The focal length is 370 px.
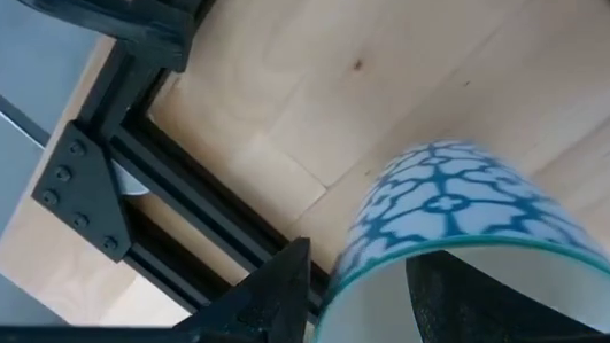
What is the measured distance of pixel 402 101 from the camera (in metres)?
0.166

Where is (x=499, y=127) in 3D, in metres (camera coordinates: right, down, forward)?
(0.086, -0.019, 0.160)

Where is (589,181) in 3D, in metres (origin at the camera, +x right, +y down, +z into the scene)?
(0.128, 0.005, 0.159)

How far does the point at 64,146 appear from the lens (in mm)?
191

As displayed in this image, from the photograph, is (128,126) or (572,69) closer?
(572,69)

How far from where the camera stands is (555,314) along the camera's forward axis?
6.1 cm

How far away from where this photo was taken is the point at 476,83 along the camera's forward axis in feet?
0.512

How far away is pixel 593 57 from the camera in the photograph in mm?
142

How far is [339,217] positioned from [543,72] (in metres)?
0.113

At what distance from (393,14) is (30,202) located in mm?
247

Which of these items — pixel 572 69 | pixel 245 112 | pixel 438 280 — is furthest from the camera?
pixel 245 112

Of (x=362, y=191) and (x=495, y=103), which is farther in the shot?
(x=362, y=191)

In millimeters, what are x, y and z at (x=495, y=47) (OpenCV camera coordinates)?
(78, -51, 149)

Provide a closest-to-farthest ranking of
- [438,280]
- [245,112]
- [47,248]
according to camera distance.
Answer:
[438,280]
[245,112]
[47,248]

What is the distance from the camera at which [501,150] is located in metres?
0.163

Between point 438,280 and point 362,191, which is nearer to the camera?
point 438,280

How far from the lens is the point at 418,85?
162mm

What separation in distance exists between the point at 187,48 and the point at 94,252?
16.5 cm

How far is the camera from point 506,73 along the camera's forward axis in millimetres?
152

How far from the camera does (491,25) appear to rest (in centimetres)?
14.7

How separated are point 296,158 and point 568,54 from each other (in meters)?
0.124

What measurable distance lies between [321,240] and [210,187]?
0.066m

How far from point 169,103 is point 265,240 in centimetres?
8.6
